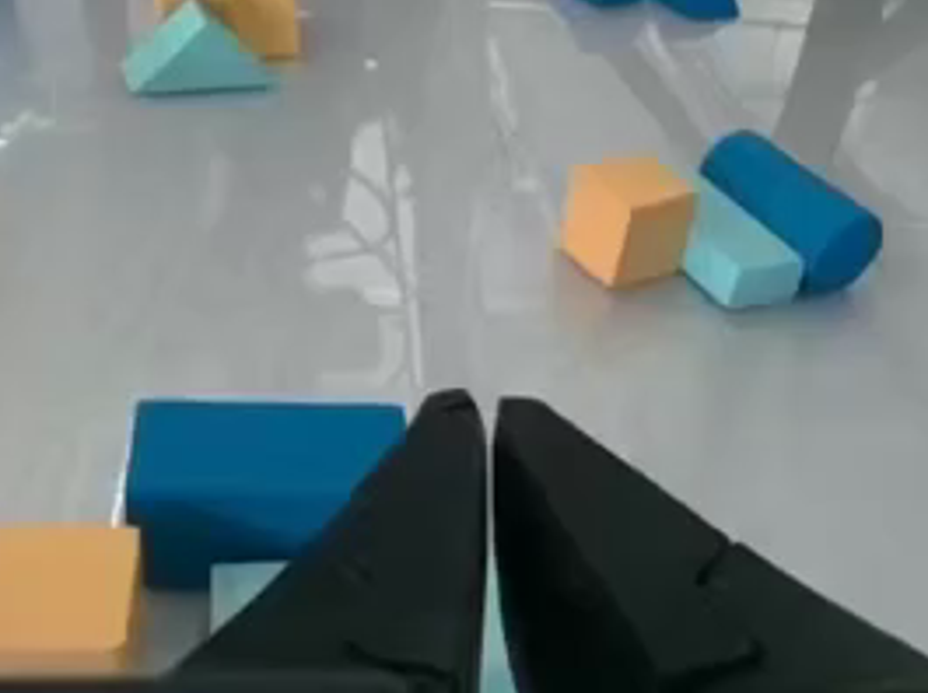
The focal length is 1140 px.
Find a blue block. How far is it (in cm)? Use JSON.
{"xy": [250, 467], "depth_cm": 28.6}
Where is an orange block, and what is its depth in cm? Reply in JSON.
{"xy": [632, 201], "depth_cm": 43.3}
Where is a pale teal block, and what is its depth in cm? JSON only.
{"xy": [740, 264], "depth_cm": 43.8}
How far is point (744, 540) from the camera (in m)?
0.348
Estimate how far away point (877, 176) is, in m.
0.539
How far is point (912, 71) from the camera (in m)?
0.637
